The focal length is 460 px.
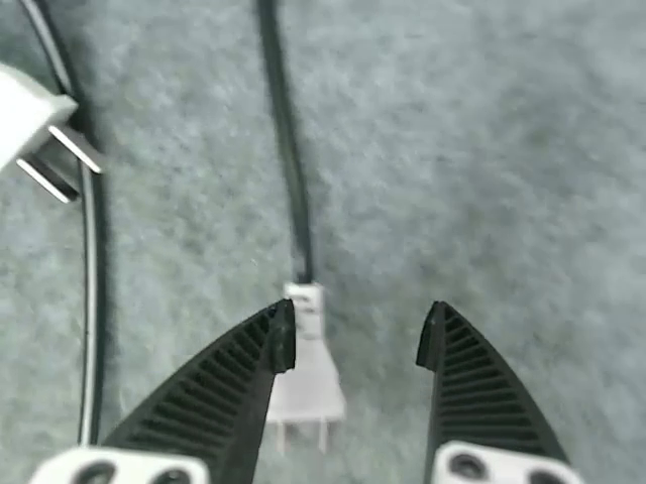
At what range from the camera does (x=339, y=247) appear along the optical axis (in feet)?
0.47

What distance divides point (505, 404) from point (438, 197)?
0.07m

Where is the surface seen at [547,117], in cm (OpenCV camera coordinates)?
(7.6, -4.0, 15.3)

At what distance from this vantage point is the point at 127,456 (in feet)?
0.24

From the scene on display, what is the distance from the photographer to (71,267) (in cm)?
13.0

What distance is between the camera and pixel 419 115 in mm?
145

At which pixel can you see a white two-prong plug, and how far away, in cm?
(304, 387), 14.5 cm

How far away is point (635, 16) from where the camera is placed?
15.6 centimetres

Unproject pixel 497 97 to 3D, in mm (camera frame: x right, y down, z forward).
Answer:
(58, -45, 149)

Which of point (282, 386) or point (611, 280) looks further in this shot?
point (611, 280)

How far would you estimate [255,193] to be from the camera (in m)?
0.14

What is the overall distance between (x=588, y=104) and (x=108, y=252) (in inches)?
6.35

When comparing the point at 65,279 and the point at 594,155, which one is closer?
the point at 65,279

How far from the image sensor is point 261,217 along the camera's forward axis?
0.14 metres

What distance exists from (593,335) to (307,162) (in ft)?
0.39

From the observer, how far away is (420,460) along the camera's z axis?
15.7cm

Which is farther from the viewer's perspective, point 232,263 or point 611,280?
point 611,280

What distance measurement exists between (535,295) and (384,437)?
7.1cm
